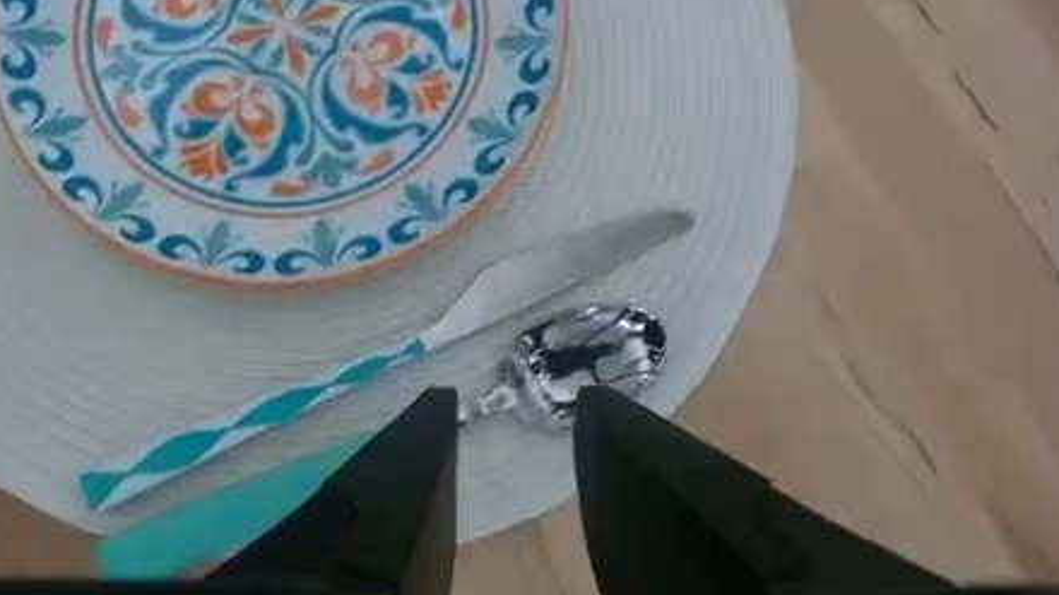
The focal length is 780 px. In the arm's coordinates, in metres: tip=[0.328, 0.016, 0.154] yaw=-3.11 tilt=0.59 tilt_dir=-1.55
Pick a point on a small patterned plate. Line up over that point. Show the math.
Small patterned plate: pixel (280, 39)
Going straight down, the gripper lands at: (467, 449)
Offset right in the picture ≈ -0.069 m
Offset up in the picture ≈ 0.147 m
Picture right, in the arm's axes = (cos(yaw), sin(yaw)) = (cos(-3.11), sin(-3.11)) = (-1.000, -0.032)
Picture up, in the arm's axes = (-sin(yaw), cos(yaw)) = (0.032, -1.000)
Move = offset right × picture right + offset up × picture up = -0.069 × (-1.000, -0.032) + 0.147 × (0.032, -1.000) = (0.074, -0.145) m
Target = tip + move = (0.328, 0.016) + (0.074, -0.145) = (0.402, -0.129) m
Length of the move = √(0.074² + (-0.145)²) = 0.163 m
Lined up to begin with (within 0.02 m)? 0.163 ≥ 0.02, so no
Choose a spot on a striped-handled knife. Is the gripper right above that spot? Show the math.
Striped-handled knife: pixel (391, 357)
Going straight down, the gripper lands at: (467, 449)
Offset right in the picture ≈ -0.026 m
Offset up in the picture ≈ 0.030 m
Picture right, in the arm's axes = (cos(yaw), sin(yaw)) = (cos(-3.11), sin(-3.11)) = (-1.000, -0.032)
Picture up, in the arm's axes = (-sin(yaw), cos(yaw)) = (0.032, -1.000)
Move = offset right × picture right + offset up × picture up = -0.026 × (-1.000, -0.032) + 0.030 × (0.032, -1.000) = (0.027, -0.029) m
Target = tip + move = (0.328, 0.016) + (0.027, -0.029) = (0.355, -0.013) m
Length of the move = √(0.027² + (-0.029)²) = 0.040 m
Lined up (within 0.02 m)? 0.040 ≥ 0.02, so no
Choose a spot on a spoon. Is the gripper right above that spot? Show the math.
Spoon: pixel (590, 357)
Going straight down, the gripper lands at: (467, 449)
Offset right in the picture ≈ 0.043 m
Offset up in the picture ≈ 0.031 m
Picture right, in the arm's axes = (cos(yaw), sin(yaw)) = (cos(-3.11), sin(-3.11)) = (-1.000, -0.032)
Picture up, in the arm's axes = (-sin(yaw), cos(yaw)) = (0.032, -1.000)
Move = offset right × picture right + offset up × picture up = 0.043 × (-1.000, -0.032) + 0.031 × (0.032, -1.000) = (-0.042, -0.032) m
Target = tip + move = (0.328, 0.016) + (-0.042, -0.032) = (0.286, -0.016) m
Length of the move = √((-0.042)² + (-0.032)²) = 0.053 m
Lined up (within 0.02 m)? 0.053 ≥ 0.02, so no
